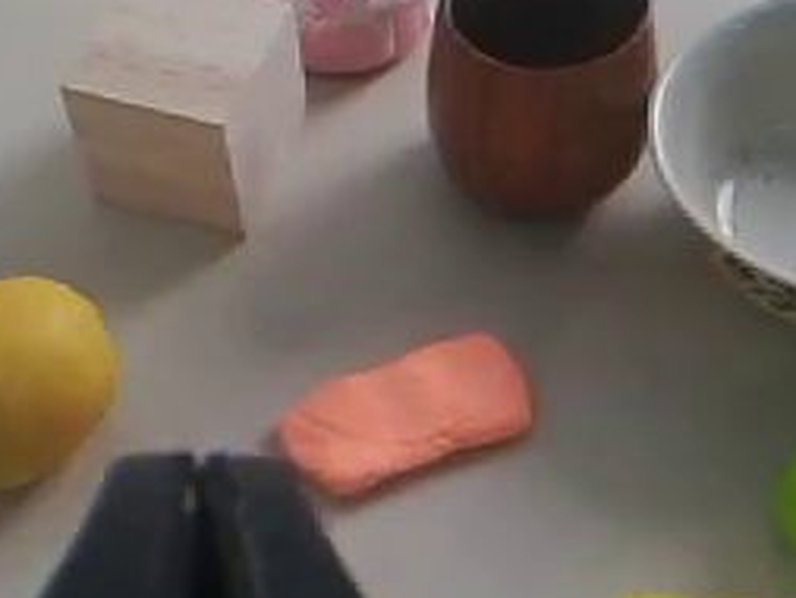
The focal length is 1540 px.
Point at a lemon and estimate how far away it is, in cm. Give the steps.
Pixel: (11, 369)
Endpoints: (9, 278), (9, 486)
Apparent size = 486 − 278 = 208 px
True size ≈ 6.2 cm
Distance = focal length × true size ÷ apparent size = 1540 × 6.2 ÷ 208 = 45.9 cm
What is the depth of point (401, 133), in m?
0.56
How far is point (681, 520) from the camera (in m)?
0.45
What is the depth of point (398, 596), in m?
0.45
